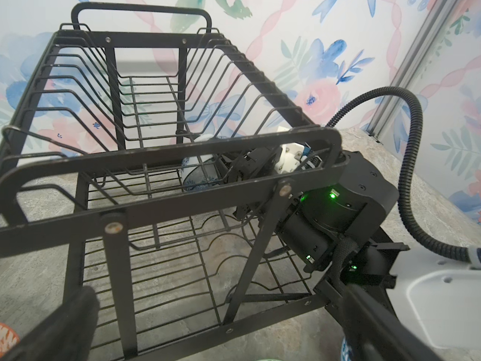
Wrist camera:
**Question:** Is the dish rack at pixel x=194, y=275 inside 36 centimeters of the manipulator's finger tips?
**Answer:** yes

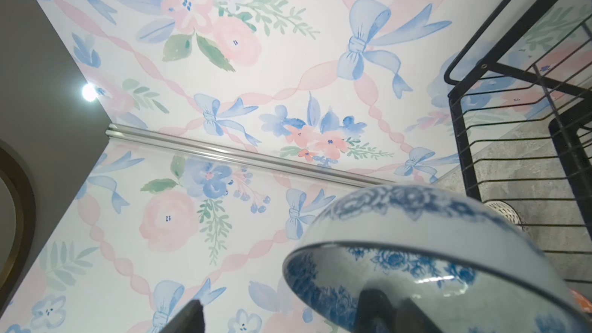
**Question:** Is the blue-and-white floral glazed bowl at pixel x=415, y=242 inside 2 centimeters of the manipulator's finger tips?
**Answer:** no

